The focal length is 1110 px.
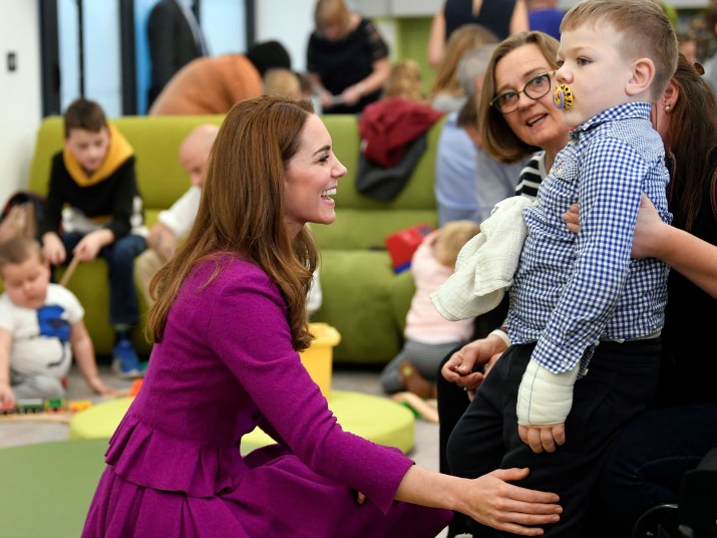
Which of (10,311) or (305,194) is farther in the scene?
(10,311)

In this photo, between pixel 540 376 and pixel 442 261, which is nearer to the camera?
pixel 540 376

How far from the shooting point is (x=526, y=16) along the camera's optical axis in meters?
5.74

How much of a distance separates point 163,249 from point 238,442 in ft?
9.14

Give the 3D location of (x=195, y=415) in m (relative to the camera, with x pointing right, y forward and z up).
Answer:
(-0.27, 1.86, -0.24)

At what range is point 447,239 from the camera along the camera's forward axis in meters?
4.27

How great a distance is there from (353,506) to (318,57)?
5.19 metres

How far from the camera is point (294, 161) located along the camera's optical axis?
1.92 meters

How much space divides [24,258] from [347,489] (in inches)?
107

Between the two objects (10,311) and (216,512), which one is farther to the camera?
(10,311)

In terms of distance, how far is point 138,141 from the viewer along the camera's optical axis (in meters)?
5.39

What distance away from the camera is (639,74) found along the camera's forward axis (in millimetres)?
1790

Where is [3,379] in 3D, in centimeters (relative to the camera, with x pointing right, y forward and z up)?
(-134, 419, -42)

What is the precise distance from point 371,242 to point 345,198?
0.25 metres

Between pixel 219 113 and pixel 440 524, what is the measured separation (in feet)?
13.6

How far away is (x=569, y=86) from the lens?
1.80 meters

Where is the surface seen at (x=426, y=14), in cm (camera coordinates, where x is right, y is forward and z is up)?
(60, 974, 224)

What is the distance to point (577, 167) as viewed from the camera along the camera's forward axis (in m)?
1.80

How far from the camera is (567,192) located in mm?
1821

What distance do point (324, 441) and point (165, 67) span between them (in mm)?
6120

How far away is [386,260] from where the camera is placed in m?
4.71
